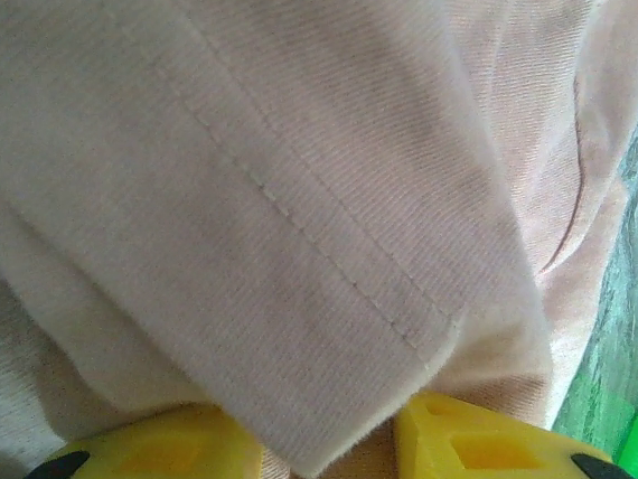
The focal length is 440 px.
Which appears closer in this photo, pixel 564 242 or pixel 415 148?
pixel 415 148

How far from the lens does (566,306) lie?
0.16m

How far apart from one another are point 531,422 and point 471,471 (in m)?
0.04

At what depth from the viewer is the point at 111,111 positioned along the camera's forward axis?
0.185ft

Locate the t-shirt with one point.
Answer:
(294, 234)

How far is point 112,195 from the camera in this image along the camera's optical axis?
58 mm

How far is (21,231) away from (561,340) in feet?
0.55

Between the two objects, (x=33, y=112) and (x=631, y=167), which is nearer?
(x=33, y=112)

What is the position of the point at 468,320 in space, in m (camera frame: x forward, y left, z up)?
(0.069, -0.024, -0.013)

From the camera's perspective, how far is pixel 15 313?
6.2cm

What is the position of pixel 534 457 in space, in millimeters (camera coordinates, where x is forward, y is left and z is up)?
(63, -31, -32)

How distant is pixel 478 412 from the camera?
0.08 metres

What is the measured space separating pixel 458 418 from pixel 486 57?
0.235 feet

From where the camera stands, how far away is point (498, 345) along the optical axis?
0.08 m

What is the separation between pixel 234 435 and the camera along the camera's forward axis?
0.07 meters

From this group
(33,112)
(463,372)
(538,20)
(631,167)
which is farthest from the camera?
(631,167)

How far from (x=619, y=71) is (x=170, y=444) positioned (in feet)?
0.54

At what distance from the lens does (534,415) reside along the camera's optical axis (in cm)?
8.8
